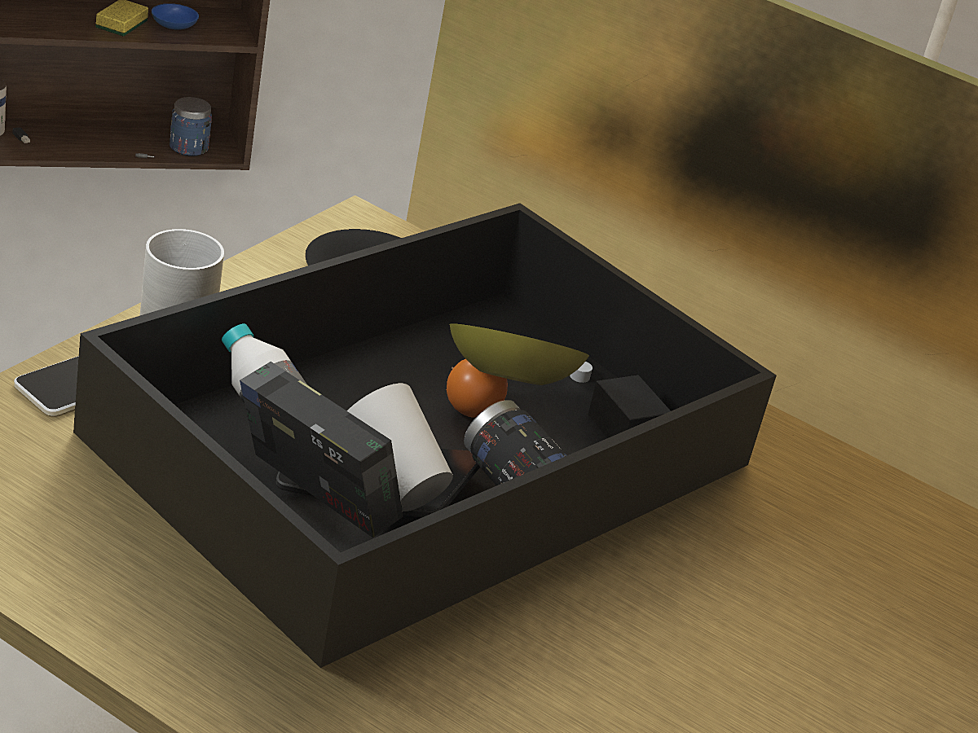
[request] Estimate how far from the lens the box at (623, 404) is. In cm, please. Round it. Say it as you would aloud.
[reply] Two hundred one centimetres.
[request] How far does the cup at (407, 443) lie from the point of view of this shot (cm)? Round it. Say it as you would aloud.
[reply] One hundred seventy-six centimetres.
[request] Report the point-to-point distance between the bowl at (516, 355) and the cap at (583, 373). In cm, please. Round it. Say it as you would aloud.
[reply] Twenty-four centimetres.
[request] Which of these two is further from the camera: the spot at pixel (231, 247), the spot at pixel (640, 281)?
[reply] The spot at pixel (231, 247).
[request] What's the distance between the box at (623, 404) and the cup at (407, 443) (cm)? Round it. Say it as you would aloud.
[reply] Thirty-three centimetres.
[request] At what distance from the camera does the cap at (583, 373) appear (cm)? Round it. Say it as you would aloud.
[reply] Two hundred eleven centimetres.
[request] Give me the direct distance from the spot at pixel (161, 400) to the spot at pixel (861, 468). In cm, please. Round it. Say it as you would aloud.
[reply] Eighty centimetres.
